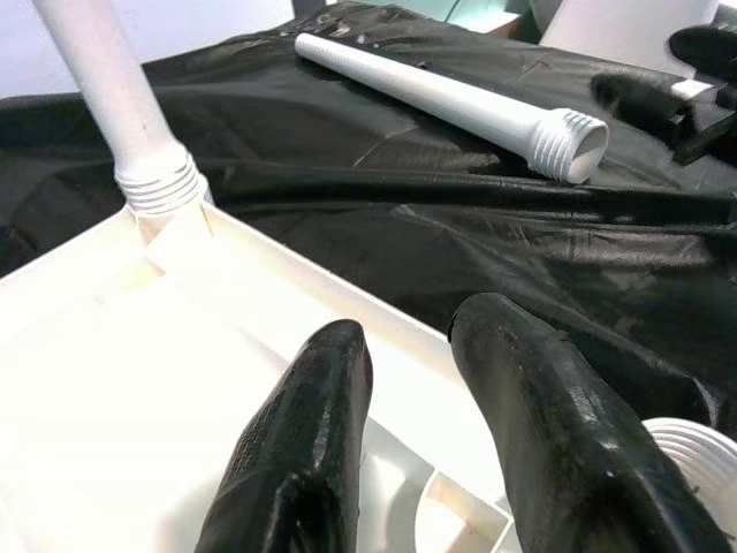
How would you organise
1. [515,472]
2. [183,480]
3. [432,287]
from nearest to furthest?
[515,472]
[183,480]
[432,287]

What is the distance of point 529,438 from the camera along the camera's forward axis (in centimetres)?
6.6

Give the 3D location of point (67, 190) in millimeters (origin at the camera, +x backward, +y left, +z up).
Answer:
(-352, 229, 64)

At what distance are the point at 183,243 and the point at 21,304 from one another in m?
0.088

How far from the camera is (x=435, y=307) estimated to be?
0.824 ft

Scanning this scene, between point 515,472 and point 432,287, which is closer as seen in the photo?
point 515,472

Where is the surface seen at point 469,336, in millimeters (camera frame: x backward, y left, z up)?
(-94, -19, -12)

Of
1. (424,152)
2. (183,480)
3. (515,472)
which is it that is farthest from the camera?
(424,152)

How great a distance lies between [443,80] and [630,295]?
24.2cm

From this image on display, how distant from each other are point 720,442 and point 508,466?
0.146m

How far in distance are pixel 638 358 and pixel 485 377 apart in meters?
0.175

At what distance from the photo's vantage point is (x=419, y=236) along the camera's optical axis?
295 millimetres

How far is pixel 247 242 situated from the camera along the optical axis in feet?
0.881

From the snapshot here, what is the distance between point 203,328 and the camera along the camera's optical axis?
0.817 feet

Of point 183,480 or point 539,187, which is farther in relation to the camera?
point 539,187

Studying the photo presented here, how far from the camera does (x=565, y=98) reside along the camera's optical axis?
0.422m

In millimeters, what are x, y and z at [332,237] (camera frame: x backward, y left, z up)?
(-297, 25, 24)

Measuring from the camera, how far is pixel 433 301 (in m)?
0.254

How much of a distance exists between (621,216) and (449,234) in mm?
113

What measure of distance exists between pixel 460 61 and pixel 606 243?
303mm

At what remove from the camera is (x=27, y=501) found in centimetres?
18.8

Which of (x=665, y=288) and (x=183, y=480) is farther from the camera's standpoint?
(x=665, y=288)

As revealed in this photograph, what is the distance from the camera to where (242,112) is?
1.310 feet
